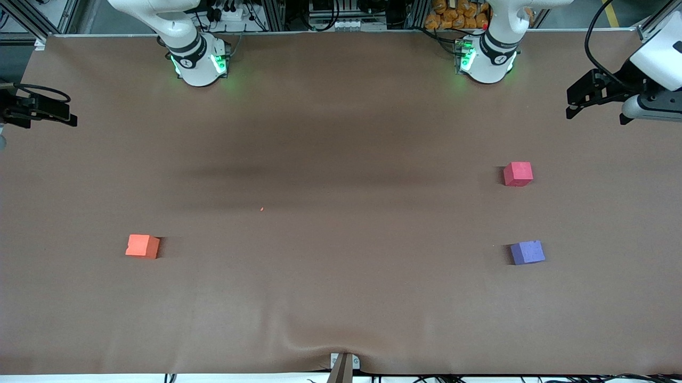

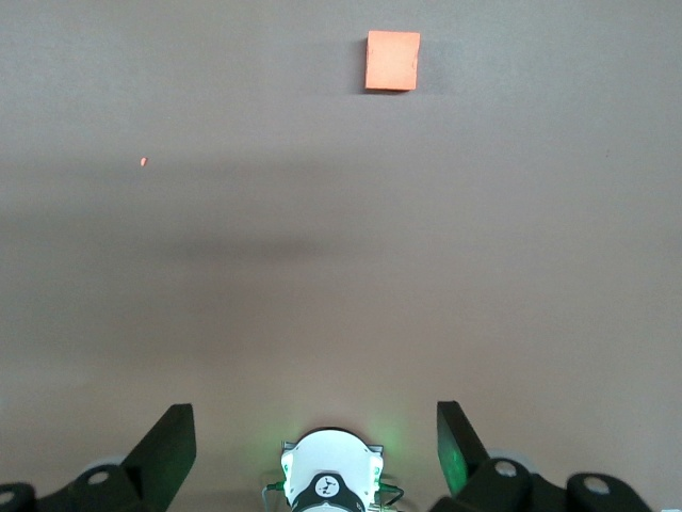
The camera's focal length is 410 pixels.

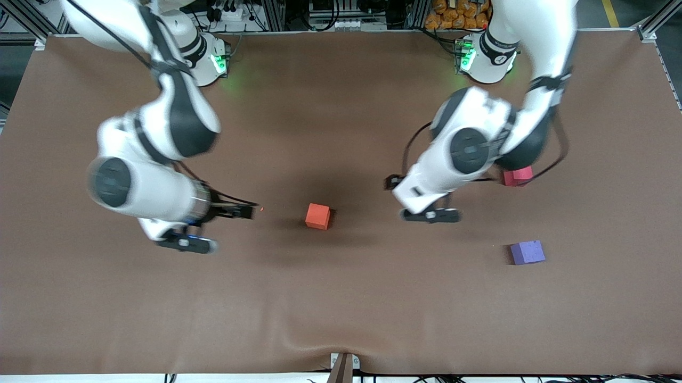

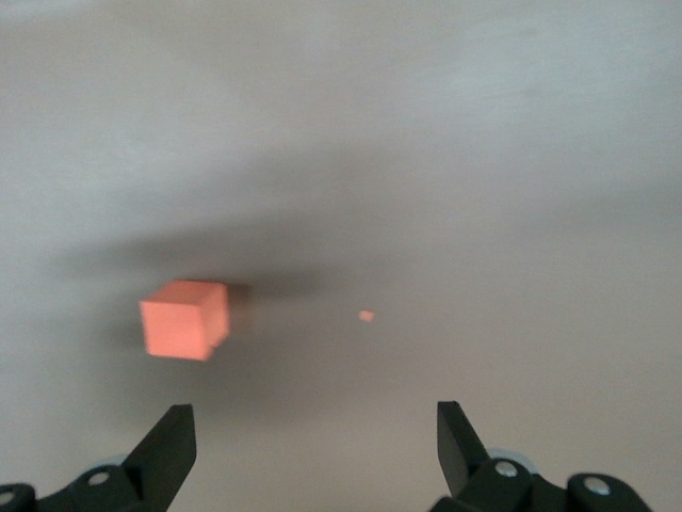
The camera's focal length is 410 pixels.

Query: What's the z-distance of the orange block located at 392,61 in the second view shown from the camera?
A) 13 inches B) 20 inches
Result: B)
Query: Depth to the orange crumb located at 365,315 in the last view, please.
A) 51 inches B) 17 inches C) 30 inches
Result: B)
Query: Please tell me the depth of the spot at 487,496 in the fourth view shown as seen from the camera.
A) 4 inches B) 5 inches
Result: A)
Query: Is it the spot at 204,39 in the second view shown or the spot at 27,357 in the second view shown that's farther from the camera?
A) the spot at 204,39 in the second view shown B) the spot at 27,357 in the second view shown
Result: B)
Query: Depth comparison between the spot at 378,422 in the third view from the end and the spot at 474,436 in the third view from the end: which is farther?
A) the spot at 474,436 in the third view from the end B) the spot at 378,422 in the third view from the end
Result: B)
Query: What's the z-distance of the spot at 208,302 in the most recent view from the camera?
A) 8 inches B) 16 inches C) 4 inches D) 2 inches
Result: B)
